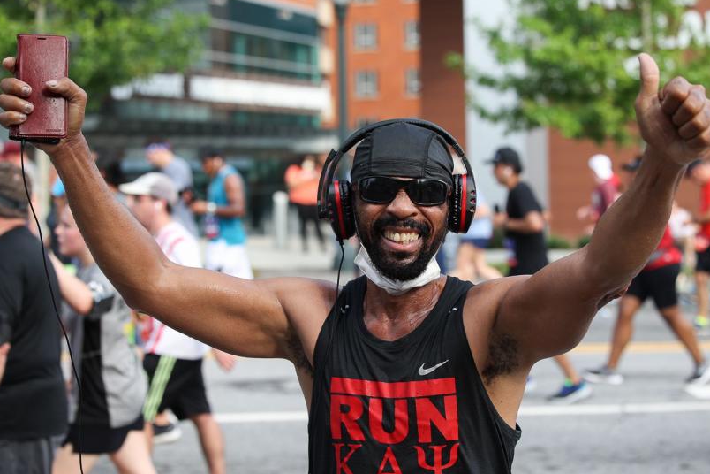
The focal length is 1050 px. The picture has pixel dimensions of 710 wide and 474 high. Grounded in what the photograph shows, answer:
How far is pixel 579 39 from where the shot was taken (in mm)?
18461

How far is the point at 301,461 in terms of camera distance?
6770 millimetres

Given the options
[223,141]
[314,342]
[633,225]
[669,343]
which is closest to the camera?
[633,225]

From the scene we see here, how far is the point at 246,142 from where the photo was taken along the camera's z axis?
4054 centimetres

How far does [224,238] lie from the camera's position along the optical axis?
35.7ft

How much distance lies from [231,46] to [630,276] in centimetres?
4787

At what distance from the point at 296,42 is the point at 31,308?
168 feet

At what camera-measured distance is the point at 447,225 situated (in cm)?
256

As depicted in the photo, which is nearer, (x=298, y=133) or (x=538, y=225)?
(x=538, y=225)

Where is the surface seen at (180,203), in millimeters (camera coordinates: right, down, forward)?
(-1632, -310, 9839)

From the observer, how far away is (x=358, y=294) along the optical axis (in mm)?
2635

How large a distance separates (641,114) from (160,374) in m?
4.02

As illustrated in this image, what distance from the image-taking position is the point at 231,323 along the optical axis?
264cm

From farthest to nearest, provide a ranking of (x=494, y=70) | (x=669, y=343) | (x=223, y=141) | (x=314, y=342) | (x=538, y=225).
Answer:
(x=223, y=141) > (x=494, y=70) > (x=669, y=343) > (x=538, y=225) > (x=314, y=342)

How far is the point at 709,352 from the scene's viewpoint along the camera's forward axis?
34.9ft

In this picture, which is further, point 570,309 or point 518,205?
point 518,205

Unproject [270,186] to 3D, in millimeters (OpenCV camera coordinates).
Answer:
(-3296, -1985, 41068)

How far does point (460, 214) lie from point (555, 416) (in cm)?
567

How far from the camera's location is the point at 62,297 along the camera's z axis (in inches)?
185

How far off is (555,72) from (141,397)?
1497cm

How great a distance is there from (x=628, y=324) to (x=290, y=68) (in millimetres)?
45770

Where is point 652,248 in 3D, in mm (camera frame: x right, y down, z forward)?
(596, 24, 2097)

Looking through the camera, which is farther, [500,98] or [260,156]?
[260,156]
